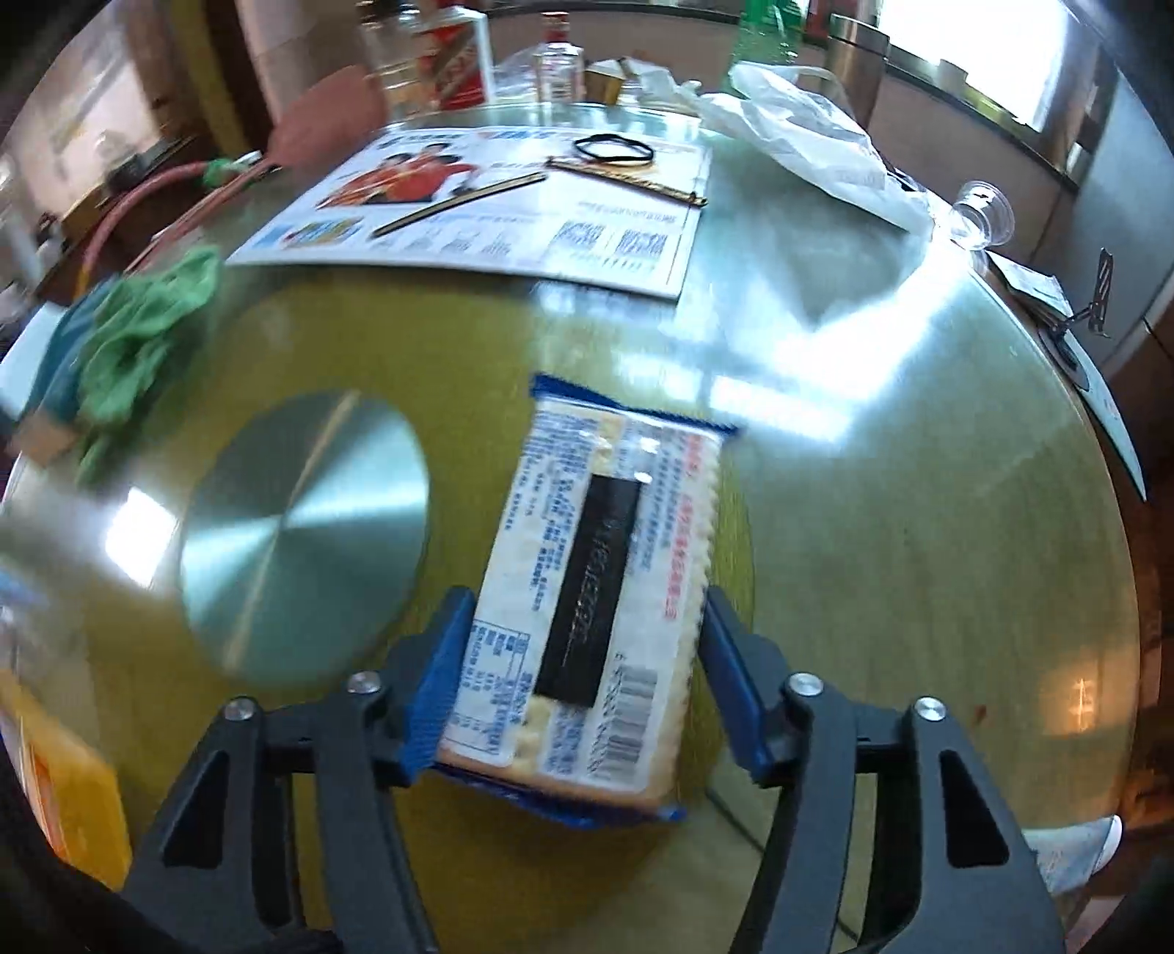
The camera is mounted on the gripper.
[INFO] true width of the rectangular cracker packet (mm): 52
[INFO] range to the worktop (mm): 150
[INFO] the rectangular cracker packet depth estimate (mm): 103
